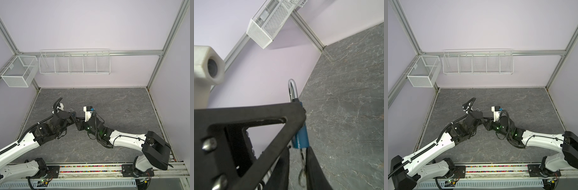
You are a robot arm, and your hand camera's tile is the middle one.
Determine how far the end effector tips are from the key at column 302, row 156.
1.4 centimeters
